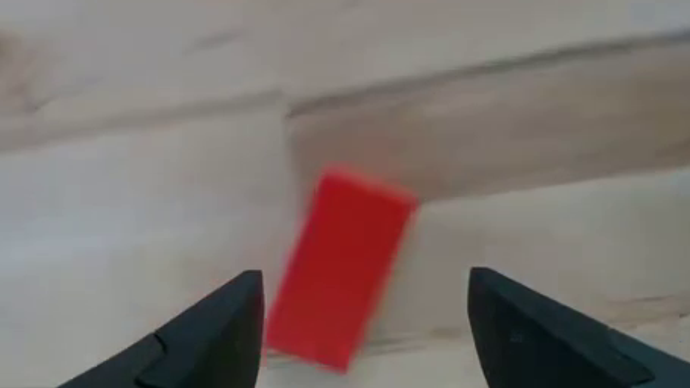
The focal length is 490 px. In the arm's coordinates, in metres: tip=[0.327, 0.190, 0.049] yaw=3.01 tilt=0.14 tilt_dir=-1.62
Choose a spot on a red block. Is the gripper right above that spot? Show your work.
Red block: pixel (338, 267)
Where the gripper would land: (361, 236)
Error right in the picture ≈ -0.007 m
Error up in the picture ≈ -0.010 m
Picture right, in the arm's axes = (cos(yaw), sin(yaw)) = (cos(3.01), sin(3.01)) = (-0.991, 0.131)
Picture up, in the arm's axes = (-sin(yaw), cos(yaw)) = (-0.131, -0.991)
Move = error right * picture right + error up * picture up = -0.007 * (-0.991, 0.131) + (-0.010) * (-0.131, -0.991) = (0.008, 0.009) m
New position = tip + move = (0.327, 0.190) + (0.008, 0.009) = (0.335, 0.199) m
Length of the move = sqrt(0.008^2 + 0.009^2) = 0.012 m
Lined up (within 0.02 m)? 0.012 < 0.02, so yes
